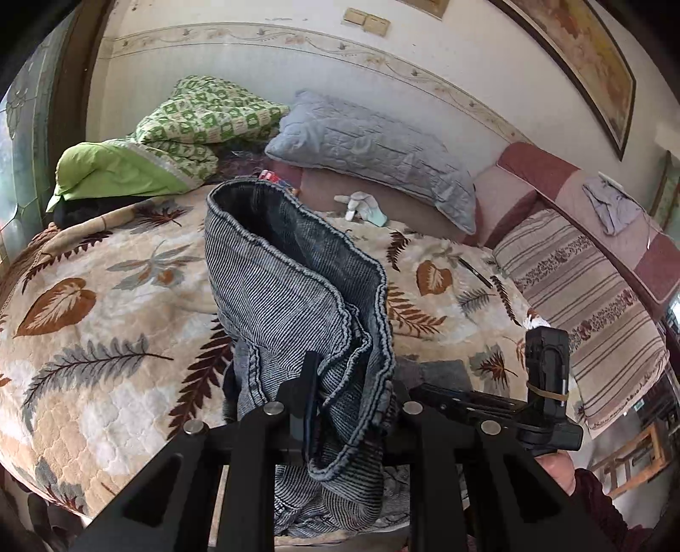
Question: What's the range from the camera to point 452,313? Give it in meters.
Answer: It's about 0.495m away.

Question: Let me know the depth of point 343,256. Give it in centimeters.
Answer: Point 343,256 sits about 14.4cm away.

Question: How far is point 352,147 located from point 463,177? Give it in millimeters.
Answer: Approximately 362mm.

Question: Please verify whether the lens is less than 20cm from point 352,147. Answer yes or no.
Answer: No

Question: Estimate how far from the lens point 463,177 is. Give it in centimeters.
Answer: Looks like 68.4cm.

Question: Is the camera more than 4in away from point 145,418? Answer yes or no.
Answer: Yes

